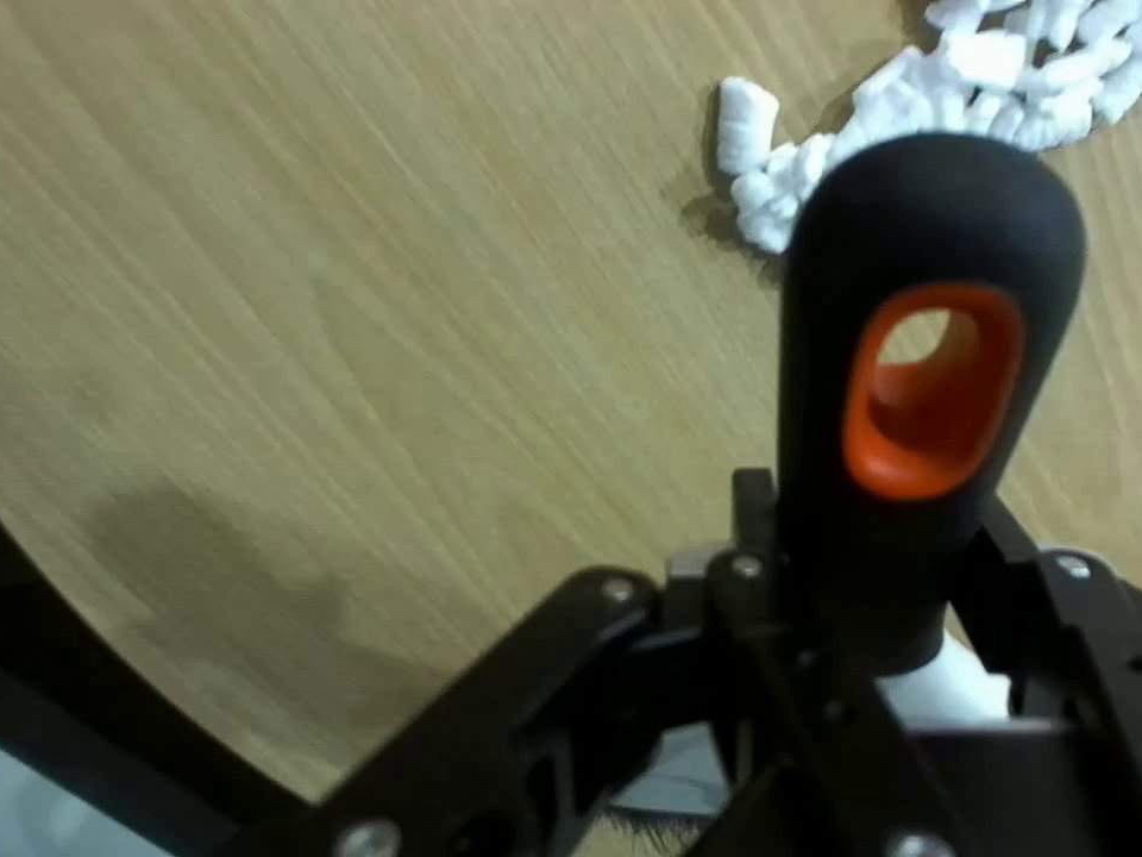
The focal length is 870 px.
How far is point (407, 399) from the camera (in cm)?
33.9
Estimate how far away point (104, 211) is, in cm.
29.5
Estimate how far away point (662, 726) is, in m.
0.12
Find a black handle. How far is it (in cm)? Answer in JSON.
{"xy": [940, 227], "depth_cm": 9.7}
